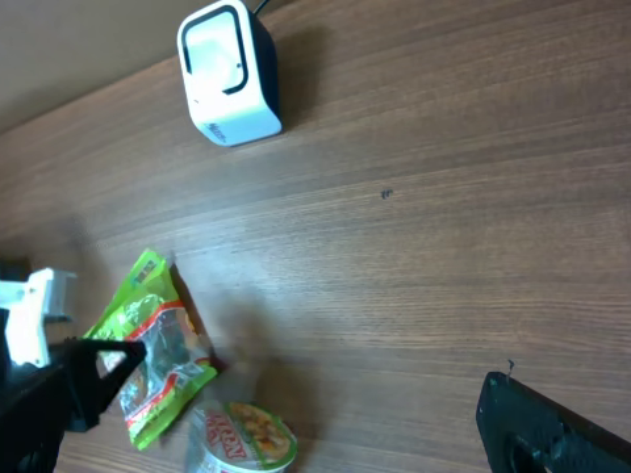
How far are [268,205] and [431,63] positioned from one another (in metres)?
0.206

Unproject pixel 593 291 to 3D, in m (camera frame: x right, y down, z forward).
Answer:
(0.196, 0.039, 0.321)

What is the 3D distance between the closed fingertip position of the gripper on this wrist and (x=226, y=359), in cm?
36.6

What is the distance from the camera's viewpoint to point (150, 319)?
44.5 centimetres

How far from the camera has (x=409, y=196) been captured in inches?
15.30

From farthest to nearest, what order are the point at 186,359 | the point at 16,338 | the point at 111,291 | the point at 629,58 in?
1. the point at 111,291
2. the point at 186,359
3. the point at 629,58
4. the point at 16,338

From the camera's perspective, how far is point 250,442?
13.56 inches

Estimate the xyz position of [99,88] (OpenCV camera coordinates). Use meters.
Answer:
(-0.330, -0.226, 0.618)

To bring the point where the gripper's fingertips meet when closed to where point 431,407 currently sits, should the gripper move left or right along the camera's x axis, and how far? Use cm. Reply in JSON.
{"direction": "right", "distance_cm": 10.2}

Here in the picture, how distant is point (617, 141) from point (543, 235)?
3.32 inches

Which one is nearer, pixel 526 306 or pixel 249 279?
pixel 526 306

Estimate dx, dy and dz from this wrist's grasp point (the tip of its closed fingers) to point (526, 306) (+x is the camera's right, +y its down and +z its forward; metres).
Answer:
(0.167, 0.018, 0.242)

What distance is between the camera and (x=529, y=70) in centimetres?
36.6

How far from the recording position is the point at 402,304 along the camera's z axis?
0.374 metres

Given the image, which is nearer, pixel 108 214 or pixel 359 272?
pixel 359 272

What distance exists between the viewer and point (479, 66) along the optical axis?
38.4 cm

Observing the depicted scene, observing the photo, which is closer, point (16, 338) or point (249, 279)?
point (16, 338)

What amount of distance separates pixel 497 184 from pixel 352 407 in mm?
224

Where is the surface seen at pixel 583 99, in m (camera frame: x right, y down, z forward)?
(0.204, -0.106, 0.346)

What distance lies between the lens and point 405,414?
1.170 ft

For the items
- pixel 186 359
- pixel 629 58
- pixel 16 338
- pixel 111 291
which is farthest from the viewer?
pixel 111 291

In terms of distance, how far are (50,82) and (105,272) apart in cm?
30.9

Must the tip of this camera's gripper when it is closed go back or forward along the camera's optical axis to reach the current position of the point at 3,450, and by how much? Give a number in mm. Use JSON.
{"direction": "back", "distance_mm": 26}

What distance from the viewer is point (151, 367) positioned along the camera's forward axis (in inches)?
17.15

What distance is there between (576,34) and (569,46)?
0.010 m

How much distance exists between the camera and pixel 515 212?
0.351 metres

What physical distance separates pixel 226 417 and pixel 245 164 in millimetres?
261
